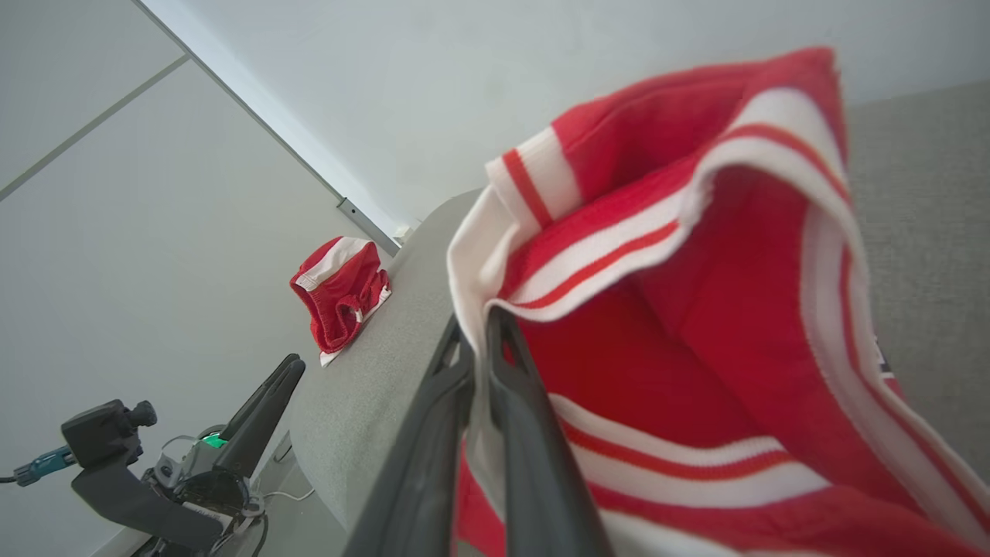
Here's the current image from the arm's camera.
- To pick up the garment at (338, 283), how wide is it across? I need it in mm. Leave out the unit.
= 113
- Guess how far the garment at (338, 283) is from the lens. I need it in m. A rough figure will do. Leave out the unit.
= 0.50
